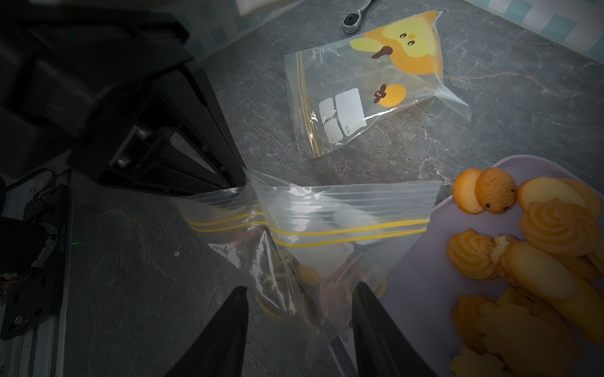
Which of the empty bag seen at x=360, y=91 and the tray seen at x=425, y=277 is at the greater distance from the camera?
Farther: the empty bag
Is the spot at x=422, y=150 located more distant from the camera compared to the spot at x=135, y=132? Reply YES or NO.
YES
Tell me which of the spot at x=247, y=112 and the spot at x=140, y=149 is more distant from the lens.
The spot at x=247, y=112 is farther.
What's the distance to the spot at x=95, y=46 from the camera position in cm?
The spot at x=95, y=46 sits about 6.8 cm away.
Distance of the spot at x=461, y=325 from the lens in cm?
17.3 cm, roughly.
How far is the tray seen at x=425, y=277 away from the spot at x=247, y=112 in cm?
Best guess: 31.7 cm.
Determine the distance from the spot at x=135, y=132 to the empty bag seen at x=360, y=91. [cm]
Looks like 23.6 cm.
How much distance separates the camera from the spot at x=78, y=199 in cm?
It's roughly 34.6 cm from the lens.
